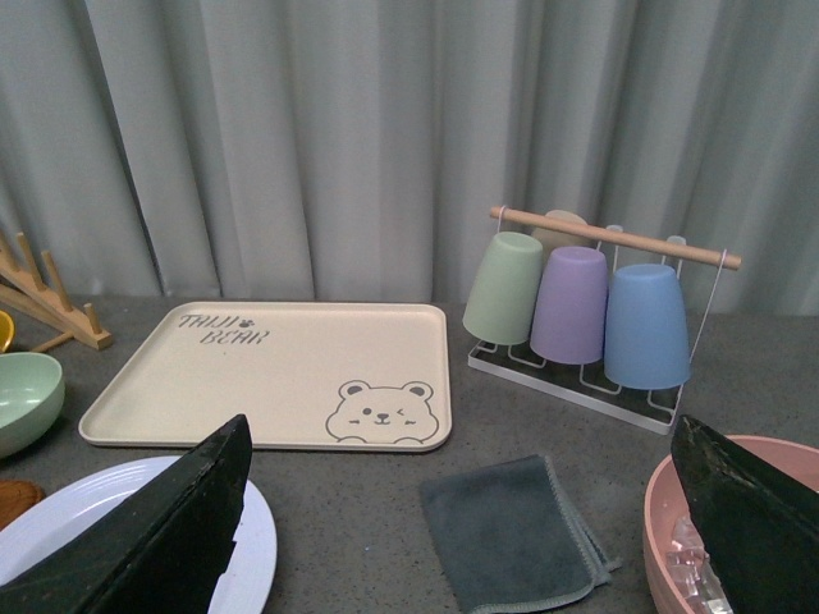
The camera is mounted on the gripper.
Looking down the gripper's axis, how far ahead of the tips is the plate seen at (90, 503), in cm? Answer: Roughly 20.3 centimeters.
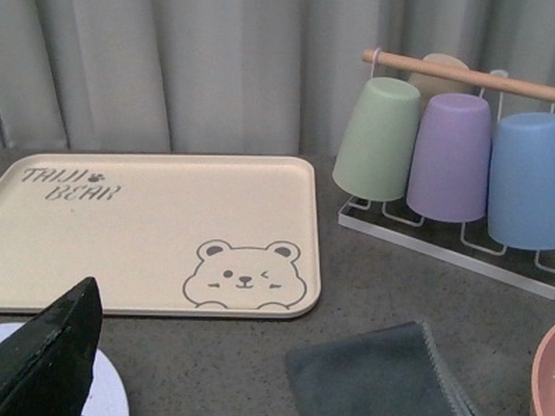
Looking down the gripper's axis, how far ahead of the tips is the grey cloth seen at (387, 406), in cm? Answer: Roughly 18.8 centimeters.
